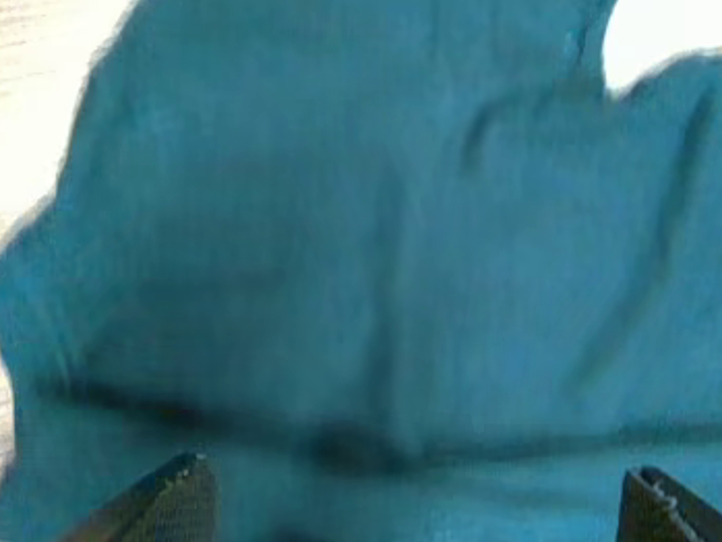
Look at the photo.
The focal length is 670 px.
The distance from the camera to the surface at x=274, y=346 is 25.5 centimetres.
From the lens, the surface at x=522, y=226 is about 25.9 centimetres away.
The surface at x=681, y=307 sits 26.3 centimetres from the camera.
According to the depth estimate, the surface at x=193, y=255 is 25.3 centimetres from the camera.
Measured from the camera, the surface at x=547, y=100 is 25.8 centimetres away.
